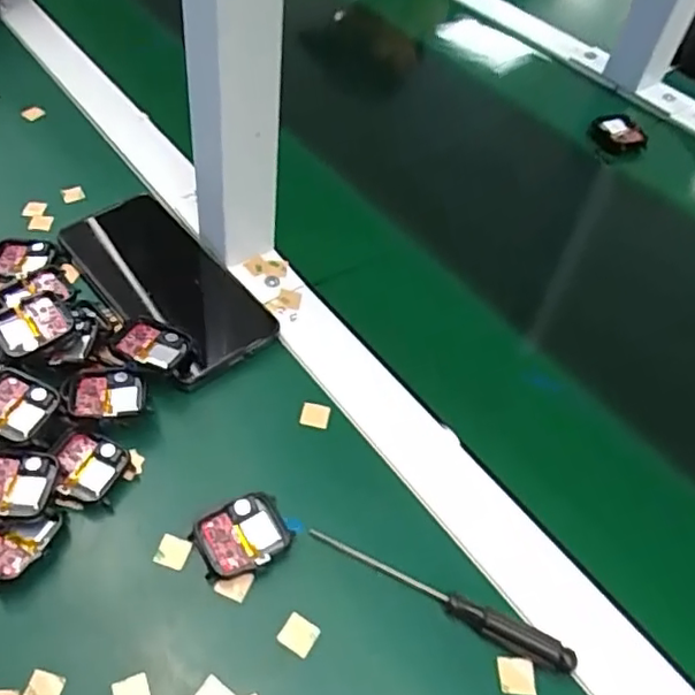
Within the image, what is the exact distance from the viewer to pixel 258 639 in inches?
12.86

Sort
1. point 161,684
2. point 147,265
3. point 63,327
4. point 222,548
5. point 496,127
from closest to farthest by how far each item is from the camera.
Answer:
point 161,684 < point 222,548 < point 63,327 < point 147,265 < point 496,127

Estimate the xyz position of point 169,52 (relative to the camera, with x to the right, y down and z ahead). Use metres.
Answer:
(-0.280, -0.464, 1.054)

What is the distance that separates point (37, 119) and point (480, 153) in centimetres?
117.2

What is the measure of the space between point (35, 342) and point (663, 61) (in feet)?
1.968

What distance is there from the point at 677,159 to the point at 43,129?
61.5 cm

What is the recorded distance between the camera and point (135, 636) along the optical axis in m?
0.321

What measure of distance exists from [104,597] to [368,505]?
0.478 feet

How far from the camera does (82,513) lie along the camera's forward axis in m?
0.359

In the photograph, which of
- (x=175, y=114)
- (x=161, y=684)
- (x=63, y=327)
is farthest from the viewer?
(x=175, y=114)

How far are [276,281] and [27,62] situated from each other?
387 millimetres

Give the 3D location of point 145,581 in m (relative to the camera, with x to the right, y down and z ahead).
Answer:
(-0.101, 0.117, 0.339)

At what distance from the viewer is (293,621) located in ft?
1.091

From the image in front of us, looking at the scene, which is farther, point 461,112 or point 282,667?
point 461,112

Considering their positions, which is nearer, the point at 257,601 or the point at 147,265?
the point at 257,601

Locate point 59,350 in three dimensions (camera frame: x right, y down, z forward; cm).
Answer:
(-17.1, 0.2, 39.6)

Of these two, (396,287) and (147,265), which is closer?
(147,265)

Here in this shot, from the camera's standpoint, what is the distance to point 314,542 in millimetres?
358

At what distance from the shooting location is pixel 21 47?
65.5 centimetres

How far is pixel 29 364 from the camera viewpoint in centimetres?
38.3

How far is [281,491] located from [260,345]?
0.324 feet

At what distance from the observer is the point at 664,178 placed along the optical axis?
0.754m

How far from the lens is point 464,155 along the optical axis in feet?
5.243
